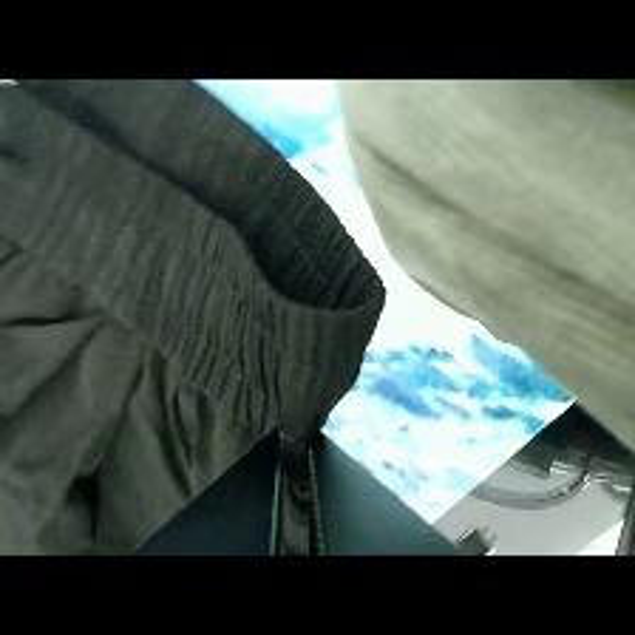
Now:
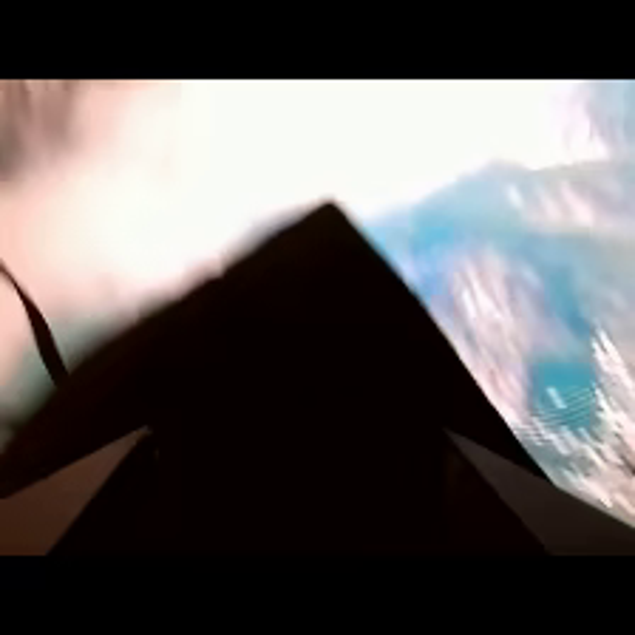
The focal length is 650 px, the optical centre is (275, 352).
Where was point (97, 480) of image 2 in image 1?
on the gripper
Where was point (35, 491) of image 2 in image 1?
on the gripper
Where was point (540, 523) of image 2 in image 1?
on the gripper
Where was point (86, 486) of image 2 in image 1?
on the gripper
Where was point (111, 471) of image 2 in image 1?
on the gripper
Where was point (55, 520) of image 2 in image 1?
on the gripper
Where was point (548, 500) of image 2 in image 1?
on the gripper
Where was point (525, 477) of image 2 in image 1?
on the gripper
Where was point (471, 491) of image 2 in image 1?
on the gripper
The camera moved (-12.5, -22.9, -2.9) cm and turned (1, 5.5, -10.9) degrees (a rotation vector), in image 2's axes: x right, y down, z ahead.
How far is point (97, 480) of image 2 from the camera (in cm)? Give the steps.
Match in image 1: it moves with the camera, so can't triangulate
Depth ≈ 13.2 cm
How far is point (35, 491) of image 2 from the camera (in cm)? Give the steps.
Match in image 1: it moves with the camera, so can't triangulate
Depth ≈ 12.5 cm
